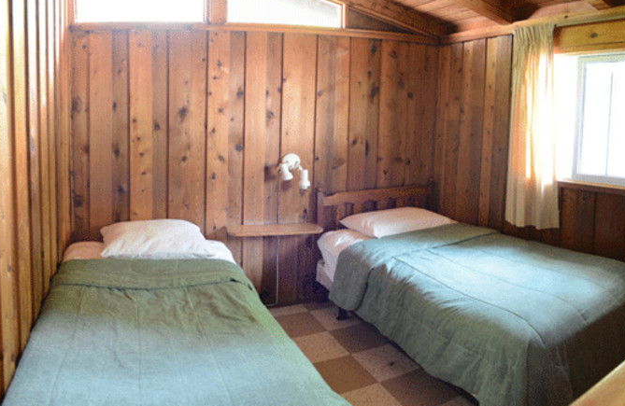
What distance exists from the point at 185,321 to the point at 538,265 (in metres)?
2.05

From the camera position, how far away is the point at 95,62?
3.25 meters

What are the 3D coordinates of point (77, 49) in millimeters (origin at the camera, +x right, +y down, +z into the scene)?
(-1487, -967, 3216)

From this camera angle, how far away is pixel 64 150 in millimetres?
3087

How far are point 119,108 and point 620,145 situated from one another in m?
3.26

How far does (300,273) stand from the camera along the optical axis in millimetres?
3872

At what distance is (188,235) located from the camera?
10.2 feet

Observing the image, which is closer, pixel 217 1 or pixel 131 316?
pixel 131 316

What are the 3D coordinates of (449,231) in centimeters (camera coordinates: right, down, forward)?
(100, 21, 366)

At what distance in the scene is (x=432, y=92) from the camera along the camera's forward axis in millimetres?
4249

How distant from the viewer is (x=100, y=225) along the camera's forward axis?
3.35 m

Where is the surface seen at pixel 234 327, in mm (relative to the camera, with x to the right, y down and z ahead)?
(-318, 509, 2057)

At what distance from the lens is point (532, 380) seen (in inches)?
79.7

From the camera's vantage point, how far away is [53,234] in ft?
8.89

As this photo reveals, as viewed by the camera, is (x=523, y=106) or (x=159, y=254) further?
(x=523, y=106)

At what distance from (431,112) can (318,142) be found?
108 cm

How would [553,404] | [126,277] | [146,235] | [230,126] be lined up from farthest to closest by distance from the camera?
[230,126] > [146,235] > [126,277] > [553,404]

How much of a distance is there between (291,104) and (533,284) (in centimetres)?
207

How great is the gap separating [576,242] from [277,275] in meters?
2.10

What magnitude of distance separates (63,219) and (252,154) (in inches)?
51.4

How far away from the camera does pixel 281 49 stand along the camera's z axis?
3659 mm

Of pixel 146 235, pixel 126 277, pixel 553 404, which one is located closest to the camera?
pixel 553 404

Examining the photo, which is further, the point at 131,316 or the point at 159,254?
the point at 159,254
